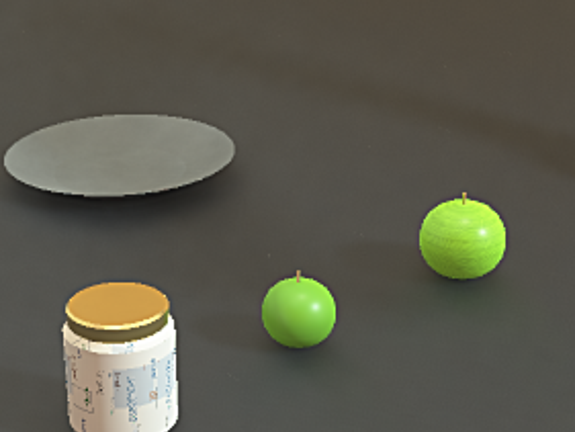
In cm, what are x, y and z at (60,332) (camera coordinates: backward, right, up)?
(-125.5, -19.5, -10.1)

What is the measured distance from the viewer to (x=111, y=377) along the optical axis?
1056 mm

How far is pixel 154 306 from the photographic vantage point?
3.527ft

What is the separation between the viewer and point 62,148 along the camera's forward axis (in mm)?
1652

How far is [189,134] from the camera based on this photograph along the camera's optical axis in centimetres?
166.9

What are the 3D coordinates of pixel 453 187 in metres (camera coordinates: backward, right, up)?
(-1.558, 0.168, 0.029)

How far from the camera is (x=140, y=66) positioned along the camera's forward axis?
1970 mm

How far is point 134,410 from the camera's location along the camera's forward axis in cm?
107.0

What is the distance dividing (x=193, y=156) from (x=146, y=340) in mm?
590

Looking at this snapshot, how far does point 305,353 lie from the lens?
1.22 meters

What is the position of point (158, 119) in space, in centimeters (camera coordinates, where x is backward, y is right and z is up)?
(-170.0, -14.8, 11.2)

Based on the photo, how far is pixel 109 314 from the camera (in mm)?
1063

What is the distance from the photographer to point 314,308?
120.4cm
